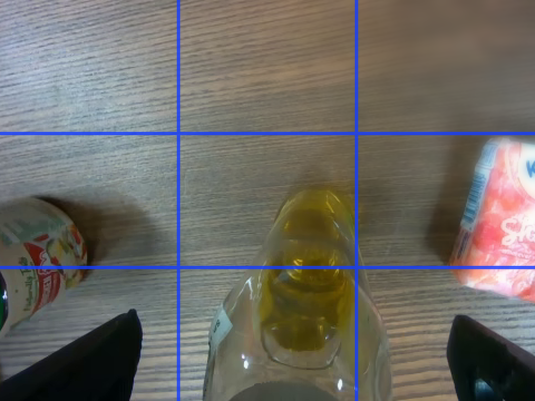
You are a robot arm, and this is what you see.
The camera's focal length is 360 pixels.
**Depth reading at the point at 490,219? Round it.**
Looks like 0.16m.

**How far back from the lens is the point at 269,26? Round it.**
I'd estimate 0.19m.

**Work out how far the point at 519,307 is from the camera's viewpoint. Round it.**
0.19m or so.

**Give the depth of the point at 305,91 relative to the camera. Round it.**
0.19m or so.

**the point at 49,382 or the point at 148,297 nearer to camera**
The point at 49,382, it seems.

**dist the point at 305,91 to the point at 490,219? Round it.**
I get 0.11m.

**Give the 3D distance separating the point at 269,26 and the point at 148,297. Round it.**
approx 0.17m

